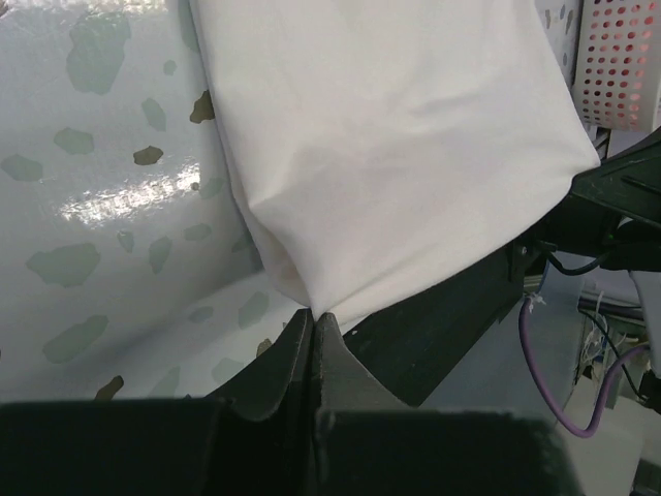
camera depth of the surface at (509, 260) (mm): 413
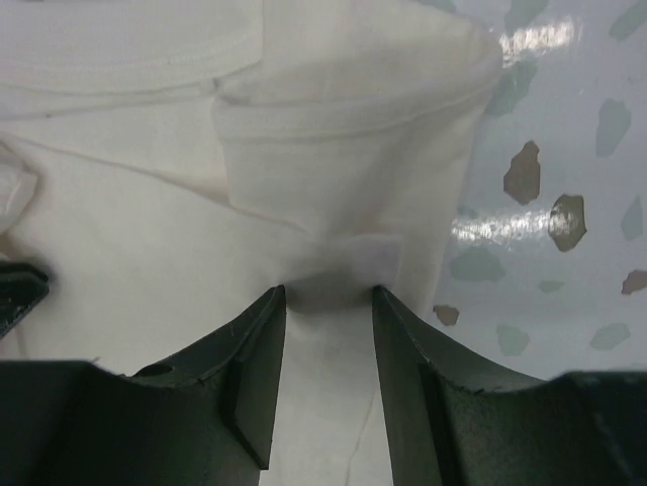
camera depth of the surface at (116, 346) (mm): 186
